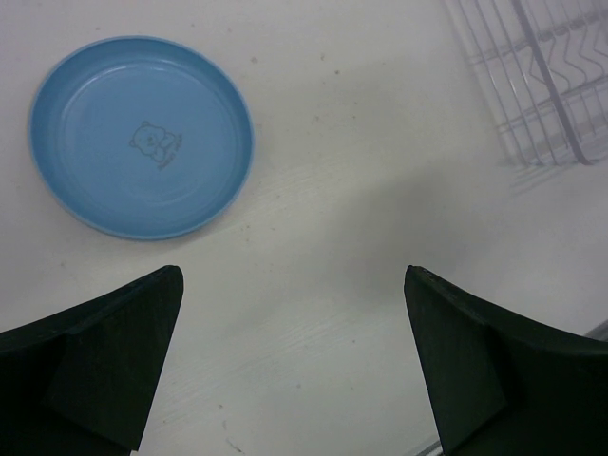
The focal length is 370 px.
(1) Please tell me the depth of the blue plate at (143, 136) as seen from the camera. Answer in cm.
Solution: about 39.0cm
(2) Please tell me the depth of the point at (137, 90) as seen from the camera. Answer in cm.
Solution: about 38.9cm
(3) Please tell me the depth of the point at (274, 145) as seen from the camera. Answer in cm.
Solution: about 46.0cm
(4) Please tell me the depth of the point at (155, 35) as seen from the camera. Answer in cm.
Solution: about 43.4cm
(5) Please tell me the depth of the point at (107, 370) as seen from the camera. Answer in cm.
Solution: about 9.4cm
(6) Please tell me the depth of the point at (274, 324) as seen from the camera. Answer in cm.
Solution: about 44.4cm
